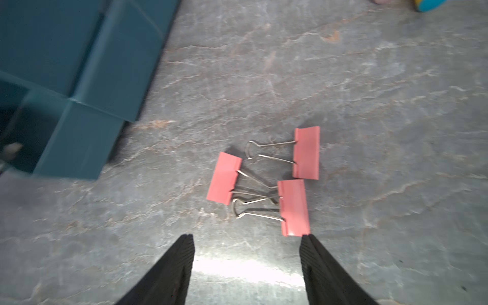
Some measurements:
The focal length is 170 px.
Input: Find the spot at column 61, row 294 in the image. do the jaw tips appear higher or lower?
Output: Higher.
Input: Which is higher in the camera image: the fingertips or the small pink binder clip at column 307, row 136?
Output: The small pink binder clip at column 307, row 136.
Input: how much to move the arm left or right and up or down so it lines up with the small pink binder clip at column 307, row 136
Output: Right 6.4 centimetres; up 1.9 centimetres.
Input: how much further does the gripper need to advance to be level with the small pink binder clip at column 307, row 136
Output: 10.4 centimetres.
